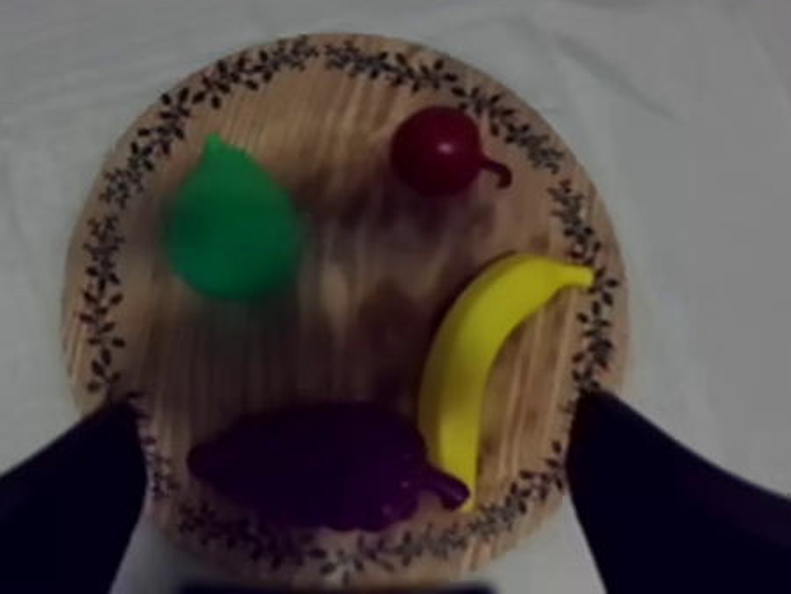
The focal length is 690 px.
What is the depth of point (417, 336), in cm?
35.3
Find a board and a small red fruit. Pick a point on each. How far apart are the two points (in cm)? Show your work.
Board: pixel (355, 294), depth: about 35.2 cm
Small red fruit: pixel (438, 146), depth: about 33.4 cm
Difference in the image plane: about 8.4 cm
Depth difference = 35.2 - 33.4 = 1.8 cm
Total distance = sqrt(difference in the image plane^2 + depth difference^2) = sqrt(8.4^2 + 1.8^2) = 8.6 cm
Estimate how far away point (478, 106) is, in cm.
37.7
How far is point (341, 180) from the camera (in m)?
0.361
